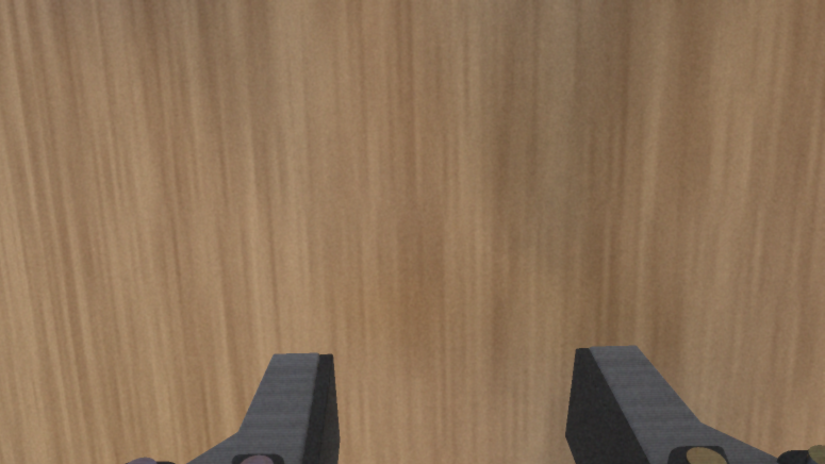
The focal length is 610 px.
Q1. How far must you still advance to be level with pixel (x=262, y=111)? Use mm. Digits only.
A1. 42

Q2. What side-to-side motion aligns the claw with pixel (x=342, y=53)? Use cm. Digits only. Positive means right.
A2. -2.1

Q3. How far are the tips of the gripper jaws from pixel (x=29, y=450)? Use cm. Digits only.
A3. 11.8

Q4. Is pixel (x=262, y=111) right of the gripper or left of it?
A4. left

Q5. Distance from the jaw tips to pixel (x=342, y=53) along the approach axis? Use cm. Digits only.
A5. 4.2

